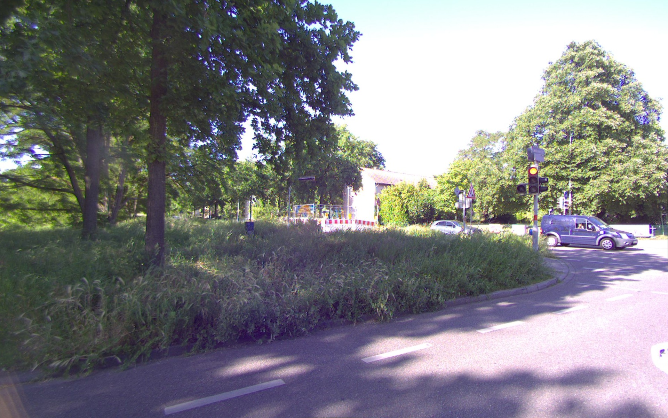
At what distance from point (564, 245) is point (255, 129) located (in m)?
18.4

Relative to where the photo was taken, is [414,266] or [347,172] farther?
[347,172]

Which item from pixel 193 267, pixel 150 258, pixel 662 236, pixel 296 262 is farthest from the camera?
pixel 662 236

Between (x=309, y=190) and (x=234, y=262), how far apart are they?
26.7m

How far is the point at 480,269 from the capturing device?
7436mm

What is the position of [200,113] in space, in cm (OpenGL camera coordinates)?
(-213, 147, -537)

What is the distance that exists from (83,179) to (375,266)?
1097 cm

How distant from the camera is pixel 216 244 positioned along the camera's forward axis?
8240 mm

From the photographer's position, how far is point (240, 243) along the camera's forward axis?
29.1 feet

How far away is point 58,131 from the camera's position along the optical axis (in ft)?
52.5

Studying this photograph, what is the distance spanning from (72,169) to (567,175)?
3674cm

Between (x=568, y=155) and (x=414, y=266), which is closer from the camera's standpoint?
(x=414, y=266)

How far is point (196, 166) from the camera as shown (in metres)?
32.5

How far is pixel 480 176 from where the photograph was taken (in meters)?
32.8

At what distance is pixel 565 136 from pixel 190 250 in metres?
36.4

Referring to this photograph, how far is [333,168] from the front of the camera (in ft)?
106

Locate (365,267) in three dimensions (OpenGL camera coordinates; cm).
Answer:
(59, -108, -684)

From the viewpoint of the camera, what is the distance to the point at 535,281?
25.8 feet

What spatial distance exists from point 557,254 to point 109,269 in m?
15.2

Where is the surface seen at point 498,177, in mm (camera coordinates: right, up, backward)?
(14933, 2998, -31663)

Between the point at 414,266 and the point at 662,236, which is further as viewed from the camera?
the point at 662,236

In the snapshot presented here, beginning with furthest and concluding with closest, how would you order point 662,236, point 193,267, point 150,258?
point 662,236
point 193,267
point 150,258

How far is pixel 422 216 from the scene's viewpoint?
46.7 metres
